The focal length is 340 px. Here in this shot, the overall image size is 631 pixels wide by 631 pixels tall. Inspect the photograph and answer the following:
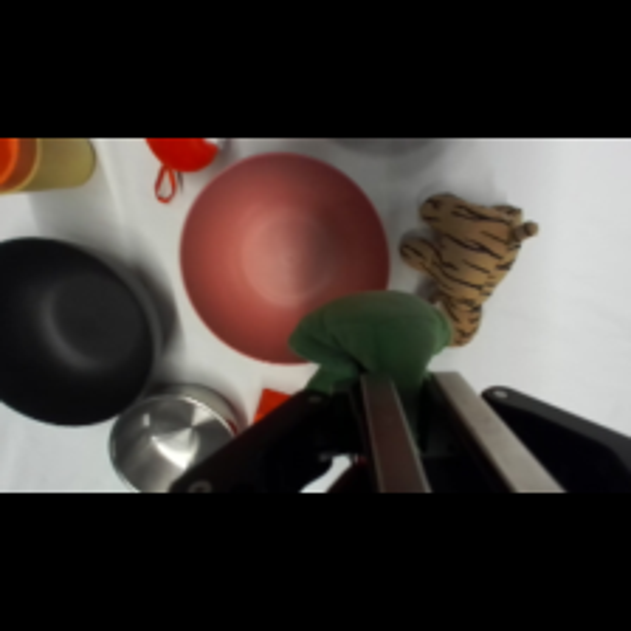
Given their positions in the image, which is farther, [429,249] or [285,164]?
[429,249]

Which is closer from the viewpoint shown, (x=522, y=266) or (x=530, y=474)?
(x=530, y=474)

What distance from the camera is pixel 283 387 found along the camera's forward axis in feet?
1.243

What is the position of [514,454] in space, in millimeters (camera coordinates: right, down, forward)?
(44, 30, 76)

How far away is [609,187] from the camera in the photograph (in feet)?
1.056

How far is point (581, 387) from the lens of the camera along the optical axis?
37.8cm

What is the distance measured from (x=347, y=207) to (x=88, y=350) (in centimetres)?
31.0

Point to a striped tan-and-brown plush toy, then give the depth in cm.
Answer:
[466, 254], 27.6 cm

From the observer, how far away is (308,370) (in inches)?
14.68

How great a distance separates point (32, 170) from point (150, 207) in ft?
0.310

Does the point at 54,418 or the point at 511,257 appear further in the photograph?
the point at 54,418

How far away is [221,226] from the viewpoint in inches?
12.11

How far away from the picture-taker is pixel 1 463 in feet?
1.339

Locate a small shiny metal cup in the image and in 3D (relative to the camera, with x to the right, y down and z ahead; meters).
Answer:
(173, 438), at (-0.166, 0.137, 0.395)

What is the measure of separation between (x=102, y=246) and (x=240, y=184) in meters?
0.165

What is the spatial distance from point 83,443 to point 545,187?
56.6cm

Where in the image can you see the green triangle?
[373,336]

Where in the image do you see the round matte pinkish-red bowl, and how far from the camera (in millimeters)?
(280, 254), 337 millimeters

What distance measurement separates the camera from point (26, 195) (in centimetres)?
32.8

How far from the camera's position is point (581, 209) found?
1.075ft

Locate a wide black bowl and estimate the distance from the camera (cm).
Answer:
[69,330], 36.0 cm

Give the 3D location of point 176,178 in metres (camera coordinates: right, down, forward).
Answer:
(-0.129, -0.130, 0.313)
